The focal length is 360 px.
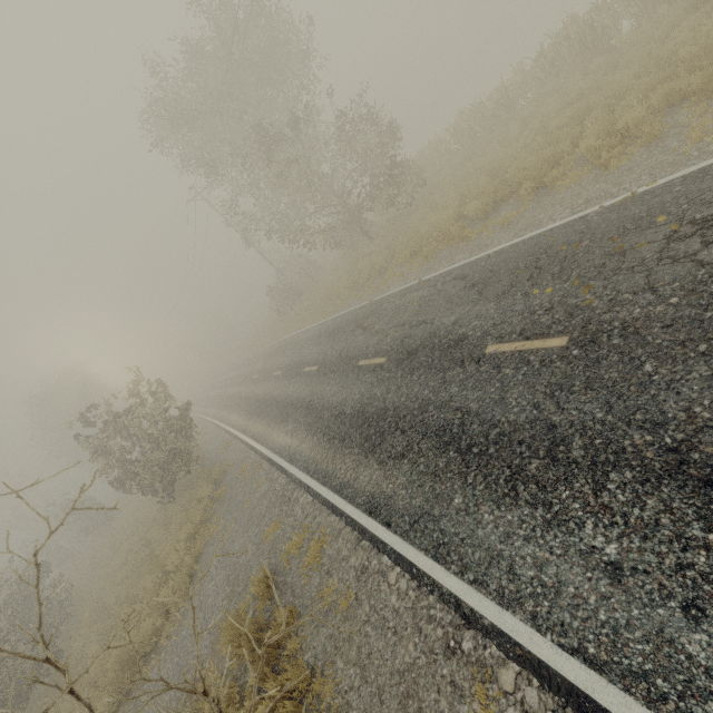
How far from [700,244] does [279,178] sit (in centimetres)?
1654

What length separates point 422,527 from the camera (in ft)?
16.8

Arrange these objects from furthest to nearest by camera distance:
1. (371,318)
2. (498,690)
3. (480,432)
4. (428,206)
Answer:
(428,206) → (371,318) → (480,432) → (498,690)

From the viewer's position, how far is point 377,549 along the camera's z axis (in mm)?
5715

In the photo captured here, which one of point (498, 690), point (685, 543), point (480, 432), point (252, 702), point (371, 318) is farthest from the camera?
point (371, 318)

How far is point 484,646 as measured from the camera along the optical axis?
3701 millimetres

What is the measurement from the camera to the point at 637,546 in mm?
3143

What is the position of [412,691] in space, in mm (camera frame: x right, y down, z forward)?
(629, 3742, 3984)

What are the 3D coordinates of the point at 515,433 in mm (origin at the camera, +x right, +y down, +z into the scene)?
(2167, 1057, 4867)

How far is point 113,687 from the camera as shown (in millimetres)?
9188

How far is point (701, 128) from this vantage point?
6508 millimetres

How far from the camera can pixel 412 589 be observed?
4777 millimetres

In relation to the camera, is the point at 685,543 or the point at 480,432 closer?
the point at 685,543

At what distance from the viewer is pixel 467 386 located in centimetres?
629

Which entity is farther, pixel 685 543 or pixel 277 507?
pixel 277 507

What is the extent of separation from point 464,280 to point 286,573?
794cm

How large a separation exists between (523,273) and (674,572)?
5.73 m

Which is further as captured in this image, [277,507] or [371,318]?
[371,318]

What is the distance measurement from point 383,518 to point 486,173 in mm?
14118

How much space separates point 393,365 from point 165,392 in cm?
1281

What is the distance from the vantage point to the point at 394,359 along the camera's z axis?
9.19 metres

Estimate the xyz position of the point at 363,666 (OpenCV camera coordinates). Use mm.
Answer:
(94, 4022, 4621)

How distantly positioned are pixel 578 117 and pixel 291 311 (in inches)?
945
